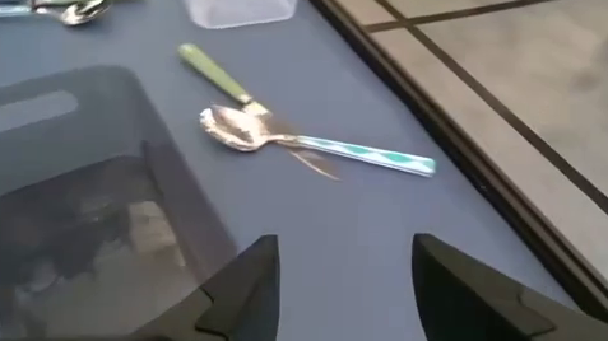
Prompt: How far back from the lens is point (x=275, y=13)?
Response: 19.4 inches.

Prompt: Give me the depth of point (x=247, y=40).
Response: 18.3 inches.

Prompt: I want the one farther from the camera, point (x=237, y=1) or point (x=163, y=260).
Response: Point (x=237, y=1).

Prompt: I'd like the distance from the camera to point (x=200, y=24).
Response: 18.4 inches.

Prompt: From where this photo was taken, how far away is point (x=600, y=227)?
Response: 56.6 inches.

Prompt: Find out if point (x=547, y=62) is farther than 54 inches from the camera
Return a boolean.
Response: True

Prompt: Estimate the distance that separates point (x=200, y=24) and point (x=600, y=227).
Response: 60.9 inches.

